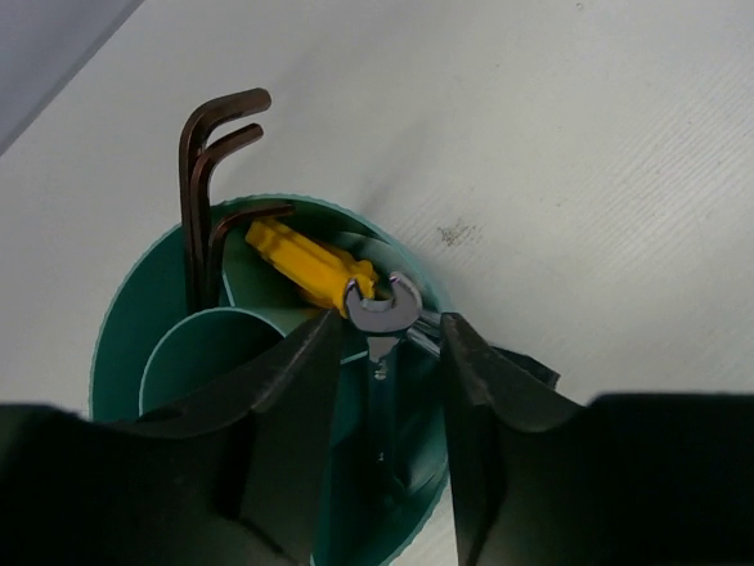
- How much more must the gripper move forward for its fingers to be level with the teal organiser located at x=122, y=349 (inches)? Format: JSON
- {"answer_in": 1}
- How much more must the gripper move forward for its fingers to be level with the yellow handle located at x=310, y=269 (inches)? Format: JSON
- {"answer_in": 1}
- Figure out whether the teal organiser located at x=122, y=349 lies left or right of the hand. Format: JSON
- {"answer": "left"}
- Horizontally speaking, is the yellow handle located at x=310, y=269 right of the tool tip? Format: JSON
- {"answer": false}
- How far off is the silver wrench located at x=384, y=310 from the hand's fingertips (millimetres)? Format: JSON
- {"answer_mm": 23}
